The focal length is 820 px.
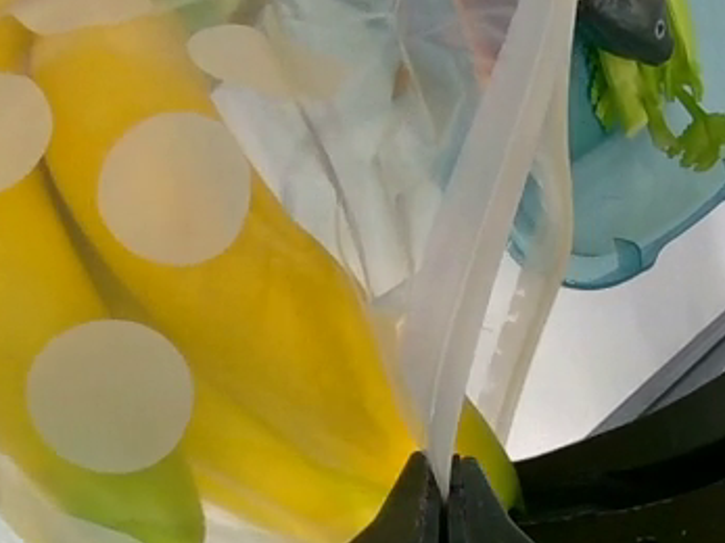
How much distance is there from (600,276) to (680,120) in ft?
0.487

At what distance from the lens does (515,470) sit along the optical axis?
186 millimetres

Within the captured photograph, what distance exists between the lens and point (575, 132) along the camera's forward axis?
465 mm

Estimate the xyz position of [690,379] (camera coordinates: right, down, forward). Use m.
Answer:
(0.234, 0.076, 0.556)

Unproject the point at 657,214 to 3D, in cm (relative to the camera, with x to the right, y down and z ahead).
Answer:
(15.4, -3.0, 41.6)

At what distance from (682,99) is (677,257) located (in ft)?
0.373

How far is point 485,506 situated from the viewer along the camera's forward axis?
0.107m

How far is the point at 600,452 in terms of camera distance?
171 mm

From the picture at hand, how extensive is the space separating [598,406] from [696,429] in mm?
368

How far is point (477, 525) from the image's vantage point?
0.100 meters

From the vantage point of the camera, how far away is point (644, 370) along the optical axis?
528 millimetres

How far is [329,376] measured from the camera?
171mm

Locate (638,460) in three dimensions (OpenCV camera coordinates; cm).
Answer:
(5.7, 3.9, 16.1)

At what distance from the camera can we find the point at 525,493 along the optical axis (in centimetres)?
18.2

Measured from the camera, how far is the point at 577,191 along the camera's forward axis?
0.455 meters
